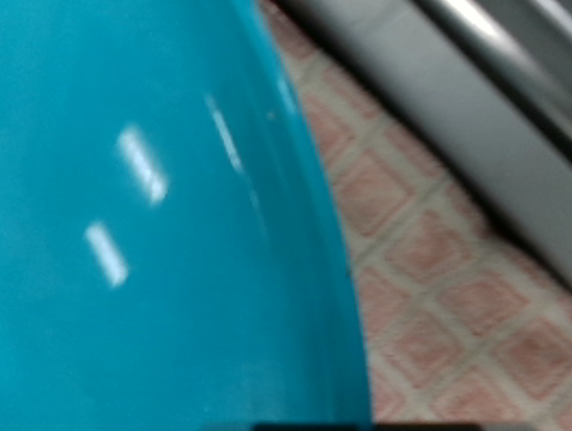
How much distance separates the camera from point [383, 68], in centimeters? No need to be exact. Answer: Roughly 14 cm from the viewpoint.
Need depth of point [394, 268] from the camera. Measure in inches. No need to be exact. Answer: Looks like 7 in.
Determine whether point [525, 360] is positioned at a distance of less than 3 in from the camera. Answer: No.
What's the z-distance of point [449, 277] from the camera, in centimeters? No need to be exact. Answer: Close to 17 cm.
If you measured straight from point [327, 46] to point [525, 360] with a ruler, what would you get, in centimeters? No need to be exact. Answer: Roughly 10 cm.
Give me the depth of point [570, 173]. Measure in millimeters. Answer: I'd say 141 mm.
